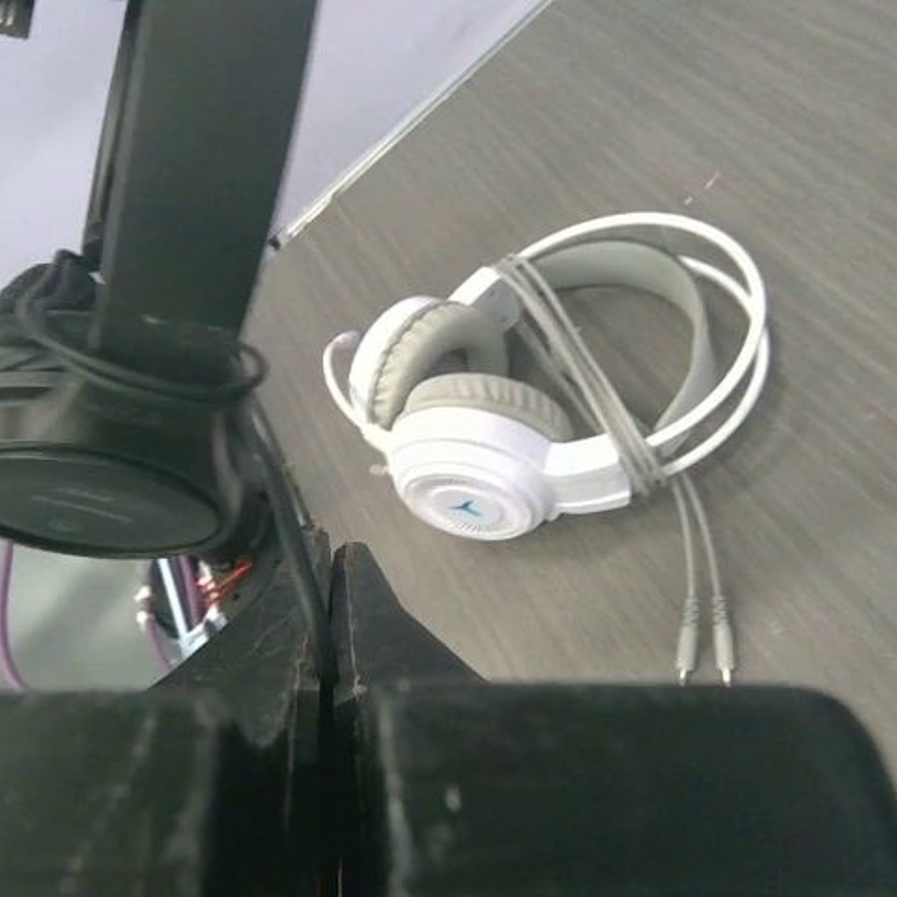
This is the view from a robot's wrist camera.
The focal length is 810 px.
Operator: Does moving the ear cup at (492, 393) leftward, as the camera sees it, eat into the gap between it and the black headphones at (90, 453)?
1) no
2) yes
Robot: 2)
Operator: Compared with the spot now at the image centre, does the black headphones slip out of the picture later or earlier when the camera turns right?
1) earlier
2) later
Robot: 1)
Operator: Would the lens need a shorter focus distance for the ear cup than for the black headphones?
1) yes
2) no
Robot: 2)
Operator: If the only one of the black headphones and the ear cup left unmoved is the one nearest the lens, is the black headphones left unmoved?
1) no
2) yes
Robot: 2)
